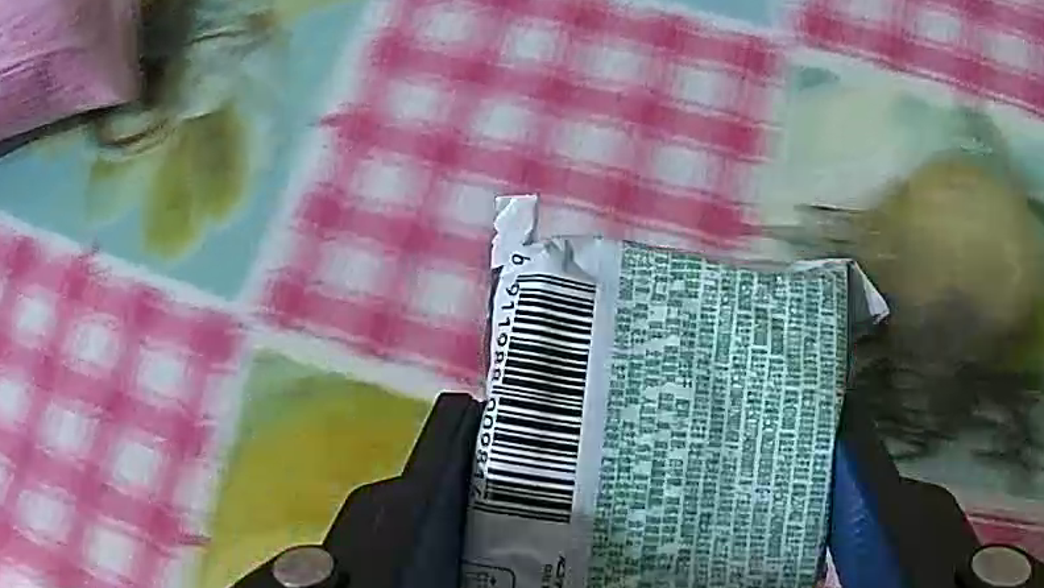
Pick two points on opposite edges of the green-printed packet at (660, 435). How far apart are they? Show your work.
Real span ≈ 4.7 cm
Edges: (483, 421), (831, 450)
Apparent span = √((831 - 483)² + (450 - 421)²) = 349 px
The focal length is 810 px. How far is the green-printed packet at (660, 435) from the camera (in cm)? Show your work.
Depth = focal length × real span / apparent span = 810 × 4.7 / 349 = 10.9 cm
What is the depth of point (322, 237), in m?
0.21
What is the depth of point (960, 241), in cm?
20.5
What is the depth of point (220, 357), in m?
0.20
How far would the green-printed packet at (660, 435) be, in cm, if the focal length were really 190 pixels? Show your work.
Depth = focal length × real span / apparent span = 190 × 4.7 / 349 = 2.6 cm
